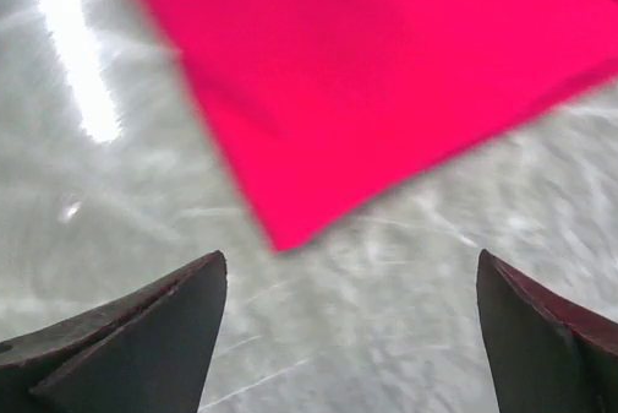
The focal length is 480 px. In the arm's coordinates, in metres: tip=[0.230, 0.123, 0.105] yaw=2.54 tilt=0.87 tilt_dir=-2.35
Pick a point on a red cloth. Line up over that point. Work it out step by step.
Red cloth: pixel (357, 48)
Spot straight below the gripper: (316, 236)
Gap right in the picture ~ 0.020 m
Gap up in the picture ~ 0.096 m
Picture right, in the arm's axes = (cos(yaw), sin(yaw)) = (cos(2.54), sin(2.54)) = (-0.824, 0.566)
Picture up, in the arm's axes = (-sin(yaw), cos(yaw)) = (-0.566, -0.824)
Move = gap right * picture right + gap up * picture up = 0.020 * (-0.824, 0.566) + 0.096 * (-0.566, -0.824) = (-0.071, -0.068) m
Target = tip + move = (0.230, 0.123) + (-0.071, -0.068) = (0.159, 0.055) m
Length of the move = sqrt((-0.071)**2 + (-0.068)**2) = 0.098 m
Lined up before moving (within 0.02 m)? 0.098 >= 0.02, so no
